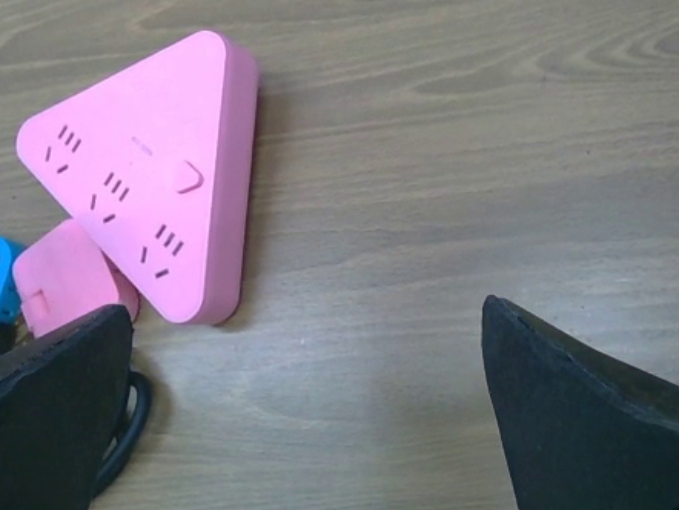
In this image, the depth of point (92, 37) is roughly 14.0 in.
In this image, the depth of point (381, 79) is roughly 11.9 in.
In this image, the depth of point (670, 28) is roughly 10.6 in.
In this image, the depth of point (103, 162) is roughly 11.4 in.
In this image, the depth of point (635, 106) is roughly 10.5 in.
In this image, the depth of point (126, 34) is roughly 13.7 in.
